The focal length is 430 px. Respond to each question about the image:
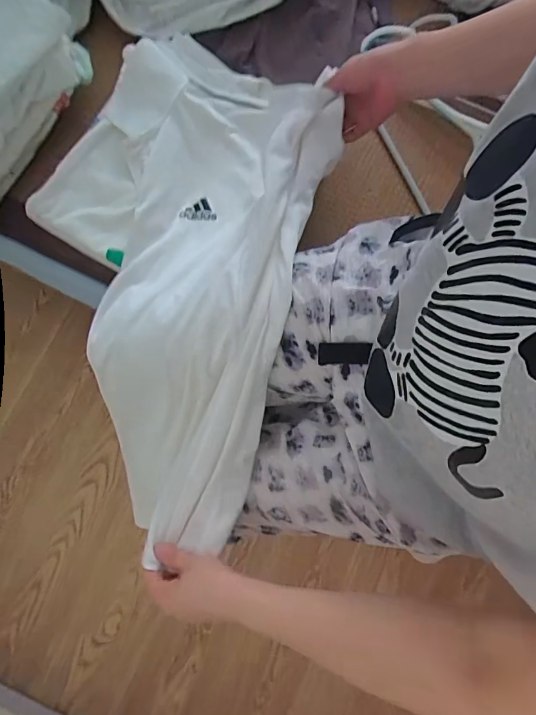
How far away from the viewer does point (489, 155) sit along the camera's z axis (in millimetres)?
257

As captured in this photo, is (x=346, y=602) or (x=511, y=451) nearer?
(x=511, y=451)

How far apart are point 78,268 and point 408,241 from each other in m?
0.427

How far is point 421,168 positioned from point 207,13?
379 mm

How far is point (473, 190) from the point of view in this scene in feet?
0.856

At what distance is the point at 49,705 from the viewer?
32.16 inches

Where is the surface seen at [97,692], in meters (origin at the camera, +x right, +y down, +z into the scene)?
(-0.334, 0.658, 0.839)

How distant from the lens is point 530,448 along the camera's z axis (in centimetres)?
23.1

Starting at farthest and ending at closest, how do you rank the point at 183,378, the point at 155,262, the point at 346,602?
the point at 155,262 > the point at 183,378 > the point at 346,602

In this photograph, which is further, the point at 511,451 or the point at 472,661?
the point at 472,661

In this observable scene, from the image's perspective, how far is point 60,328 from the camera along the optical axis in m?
0.914

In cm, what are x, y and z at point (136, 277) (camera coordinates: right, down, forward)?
(-16.2, -9.9, 52.6)

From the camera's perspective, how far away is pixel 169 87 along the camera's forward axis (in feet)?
1.861

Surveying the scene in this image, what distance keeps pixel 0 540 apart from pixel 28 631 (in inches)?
7.23

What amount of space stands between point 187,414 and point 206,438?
3.5 centimetres

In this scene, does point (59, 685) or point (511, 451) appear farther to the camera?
point (59, 685)

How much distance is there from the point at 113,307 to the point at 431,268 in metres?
0.355

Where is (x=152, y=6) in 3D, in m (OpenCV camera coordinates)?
(-0.165, -0.501, 0.611)

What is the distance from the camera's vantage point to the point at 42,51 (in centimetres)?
50.4

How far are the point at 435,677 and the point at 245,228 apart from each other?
425mm

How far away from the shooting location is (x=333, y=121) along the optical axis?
0.546 meters

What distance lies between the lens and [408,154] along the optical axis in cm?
62.3

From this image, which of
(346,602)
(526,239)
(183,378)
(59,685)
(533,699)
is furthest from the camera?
(59,685)
